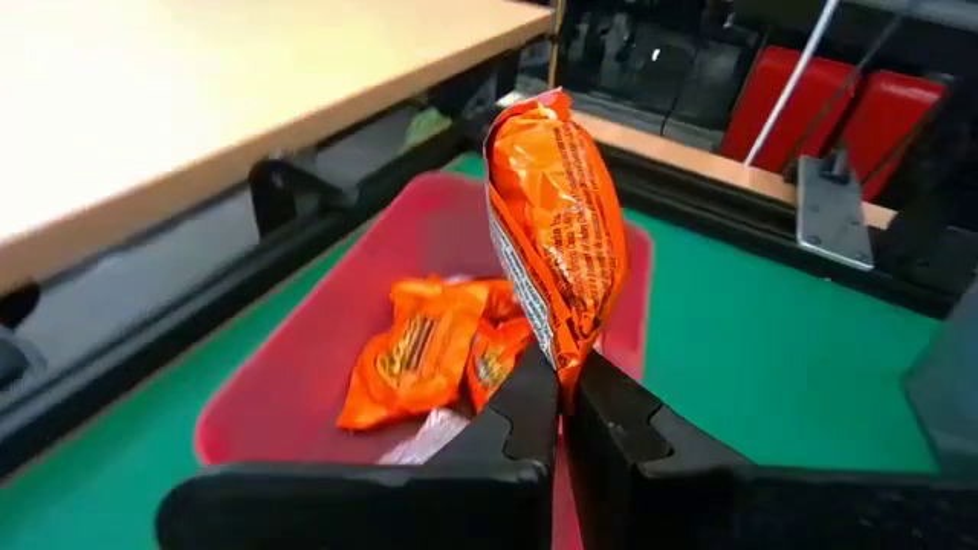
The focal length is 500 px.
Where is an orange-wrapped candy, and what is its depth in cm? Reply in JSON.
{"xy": [558, 222], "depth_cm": 9.0}
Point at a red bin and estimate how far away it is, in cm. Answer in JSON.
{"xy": [314, 375], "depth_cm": 19.5}
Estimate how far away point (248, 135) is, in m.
0.358
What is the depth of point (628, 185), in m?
0.406
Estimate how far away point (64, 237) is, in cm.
26.3
